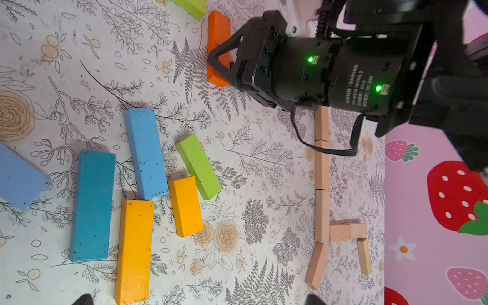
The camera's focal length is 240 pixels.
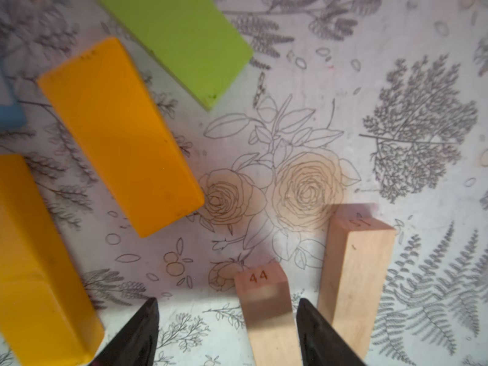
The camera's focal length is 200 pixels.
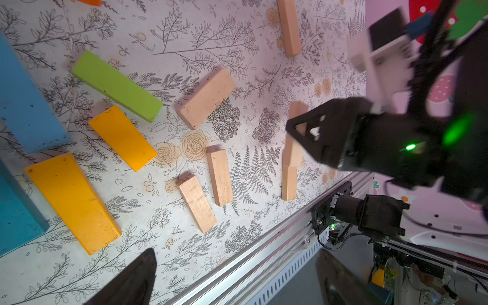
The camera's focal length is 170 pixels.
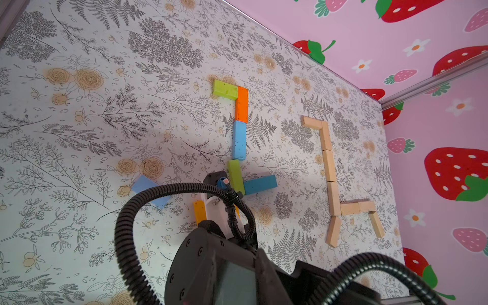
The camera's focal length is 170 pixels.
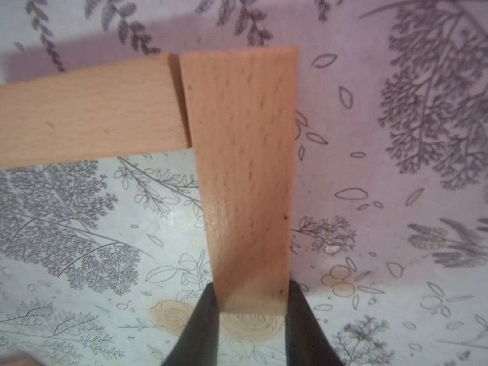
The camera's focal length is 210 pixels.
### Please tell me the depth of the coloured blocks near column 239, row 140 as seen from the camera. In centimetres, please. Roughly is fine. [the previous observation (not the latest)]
39

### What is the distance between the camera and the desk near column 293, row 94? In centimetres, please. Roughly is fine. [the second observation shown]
9

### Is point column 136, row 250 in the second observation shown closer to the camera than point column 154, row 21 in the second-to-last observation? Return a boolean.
true

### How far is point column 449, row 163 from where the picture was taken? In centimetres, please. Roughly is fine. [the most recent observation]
6

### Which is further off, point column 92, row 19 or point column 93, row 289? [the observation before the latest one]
point column 92, row 19

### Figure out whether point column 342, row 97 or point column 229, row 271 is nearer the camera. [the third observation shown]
point column 229, row 271

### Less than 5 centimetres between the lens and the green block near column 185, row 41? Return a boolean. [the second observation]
false

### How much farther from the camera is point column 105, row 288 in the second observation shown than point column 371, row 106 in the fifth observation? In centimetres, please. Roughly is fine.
3

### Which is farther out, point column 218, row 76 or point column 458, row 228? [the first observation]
point column 458, row 228

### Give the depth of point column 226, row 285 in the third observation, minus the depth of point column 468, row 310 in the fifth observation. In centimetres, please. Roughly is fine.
19

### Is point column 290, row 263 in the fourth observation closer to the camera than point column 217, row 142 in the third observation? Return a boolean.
false

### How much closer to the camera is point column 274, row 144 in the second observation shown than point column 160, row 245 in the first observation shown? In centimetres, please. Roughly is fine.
15

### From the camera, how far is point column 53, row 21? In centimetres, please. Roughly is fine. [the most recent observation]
7

